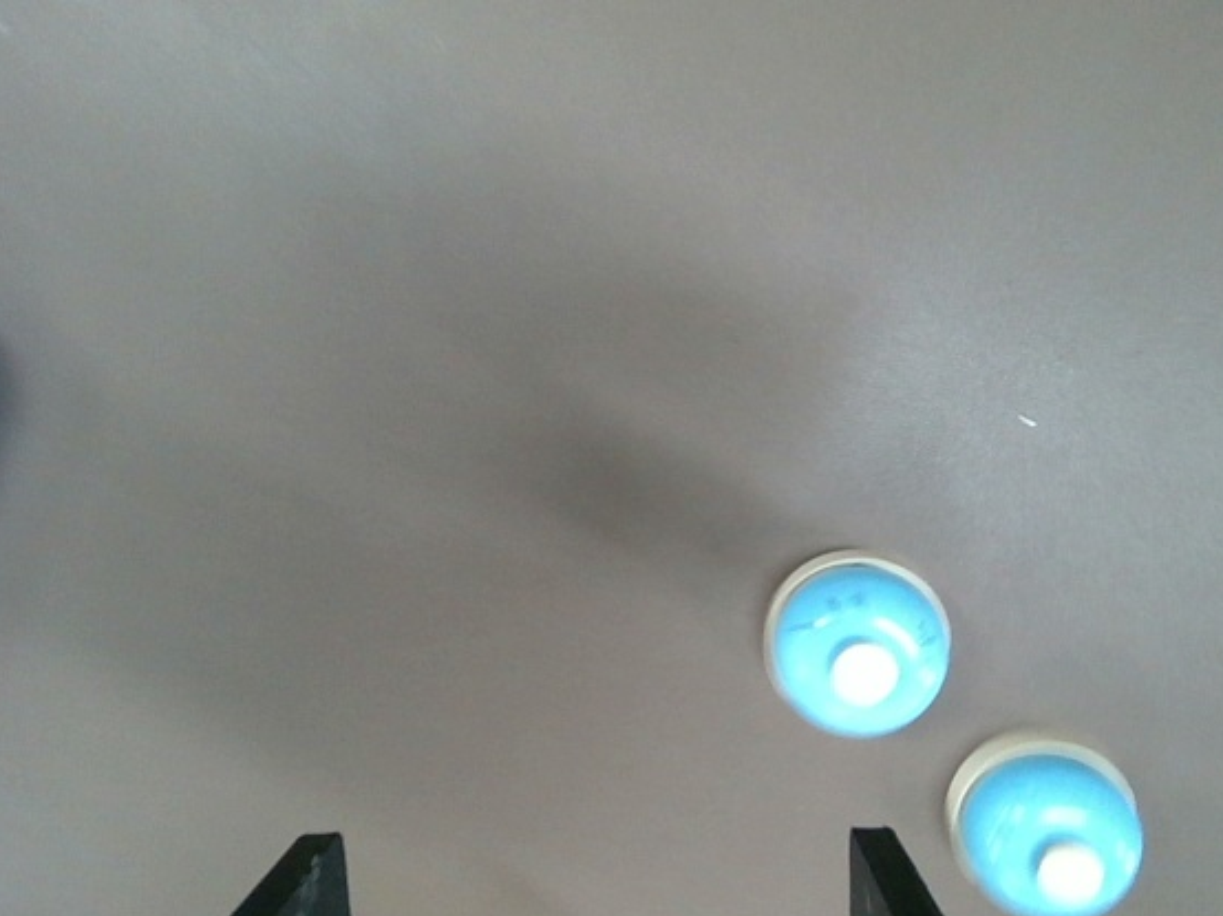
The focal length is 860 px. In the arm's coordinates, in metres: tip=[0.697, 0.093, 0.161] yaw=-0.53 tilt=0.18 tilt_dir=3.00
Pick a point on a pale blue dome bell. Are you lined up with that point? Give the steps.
Pale blue dome bell: at (857, 627)
Going straight down, the gripper lands at: (694, 613)
Error right in the picture ~ 0.057 m
Error up in the picture ~ 0.008 m
Picture right, in the arm's axes = (cos(yaw), sin(yaw)) = (cos(-0.53), sin(-0.53)) = (0.863, -0.506)
Picture up, in the arm's axes = (-sin(yaw), cos(yaw)) = (0.506, 0.863)
Move = error right * picture right + error up * picture up = 0.057 * (0.863, -0.506) + 0.008 * (0.506, 0.863) = (0.053, -0.022) m
Goal = tip + move = (0.697, 0.093) + (0.053, -0.022) = (0.750, 0.071) m
Distance to move = sqrt(0.053**2 + (-0.022)**2) = 0.057 m
Lined up (within 0.02 m)? 0.057 >= 0.02, so no
